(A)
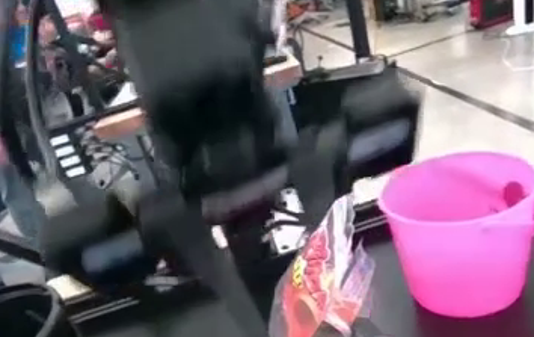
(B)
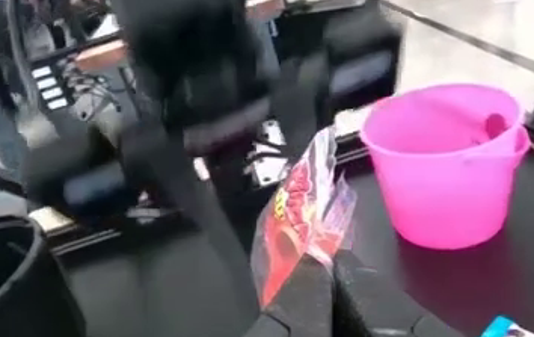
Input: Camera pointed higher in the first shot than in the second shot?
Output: Yes.
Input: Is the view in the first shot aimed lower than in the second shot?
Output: No.
